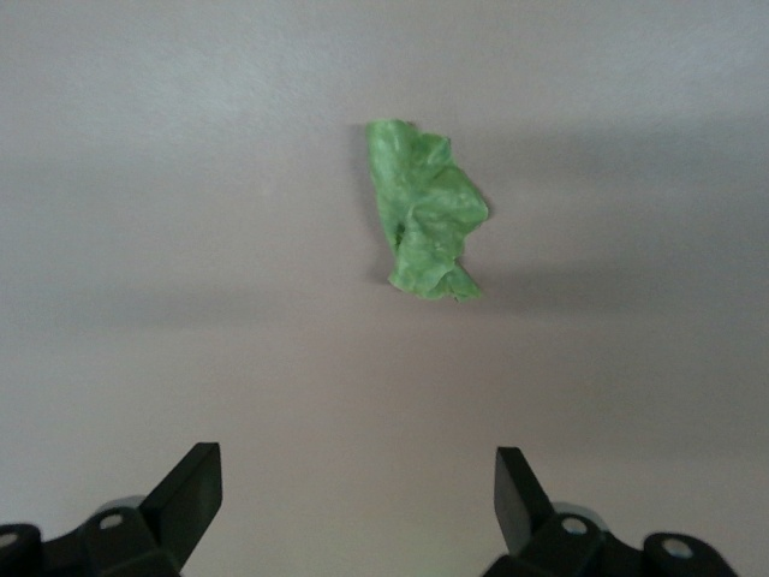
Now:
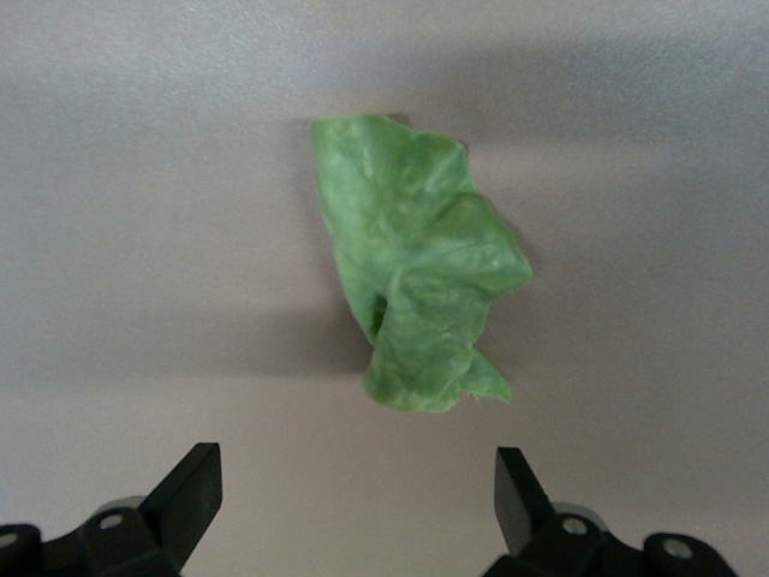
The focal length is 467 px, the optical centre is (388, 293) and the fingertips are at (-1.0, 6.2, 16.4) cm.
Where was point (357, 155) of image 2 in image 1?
[391, 140]
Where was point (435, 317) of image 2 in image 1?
[432, 236]
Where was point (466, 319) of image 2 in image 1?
[451, 241]
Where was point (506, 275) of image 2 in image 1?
[473, 211]
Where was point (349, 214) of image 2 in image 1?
[385, 171]
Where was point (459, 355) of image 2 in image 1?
[446, 261]
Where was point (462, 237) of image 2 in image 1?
[447, 188]
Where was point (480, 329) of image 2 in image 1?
[459, 250]
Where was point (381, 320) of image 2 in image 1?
[401, 239]
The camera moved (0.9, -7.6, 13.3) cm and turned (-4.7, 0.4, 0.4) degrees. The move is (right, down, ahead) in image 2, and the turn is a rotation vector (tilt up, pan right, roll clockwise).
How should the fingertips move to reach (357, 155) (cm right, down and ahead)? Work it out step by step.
Match in image 1: (391, 140)
Lens distortion: small
Without the rotation = (391, 140) rotated by (4.7, -0.4, -0.4) degrees = (387, 96)
Parallax in y = 96 − 155 = -59 px
Pixels from centre = 96 − 293 = -197 px
Depth = (focal length × move down − pixels from centre × move ahead) / parallax = (467 × (-7.6) − (-197) × 13.3) / (-59) = (-3549.2 − (-2620.1)) / (-59) = -929.1 / (-59) = 15.7 cm
Right of the camera = (x − centre x) × depth / focal length = (357 − 388) × 15.7 / 467 = -1.0 cm
Down from the camera = (y − centre y) × depth / focal length = (155 − 293) × 15.7 / 467 = -4.6 cm
From the fingertips = (right, down, depth) − fingertips = (-1.0, -4.6, 15.7) − (-1.0, 6.2, 16.4) = (0.0, -10.8, -0.7) cm
Between the fingers? no
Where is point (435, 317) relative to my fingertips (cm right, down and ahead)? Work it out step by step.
Match in image 1: (432, 236)
Lens distortion: small
Without the rotation = (432, 236) rotated by (4.7, -0.4, -0.4) degrees = (429, 196)
Parallax in y = 196 − 317 = -121 px
Pixels from centre = 196 − 293 = -97 px
Depth = (focal length × move down − pixels from centre × move ahead) / parallax = (467 × (-7.6) − (-97) × 13.3) / (-121) = (-3549.2 − (-1290.1)) / (-121) = -2259.1 / (-121) = 18.7 cm
Right of the camera = (x − centre x) × depth / focal length = (435 − 388) × 18.7 / 467 = 1.9 cm
Down from the camera = (y − centre y) × depth / focal length = (317 − 293) × 18.7 / 467 = 1.0 cm
From the fingertips = (right, down, depth) − fingertips = (1.9, 1.0, 18.7) − (-1.0, 6.2, 16.4) = (2.9, -5.2, 2.3) cm
Between the fingers? no
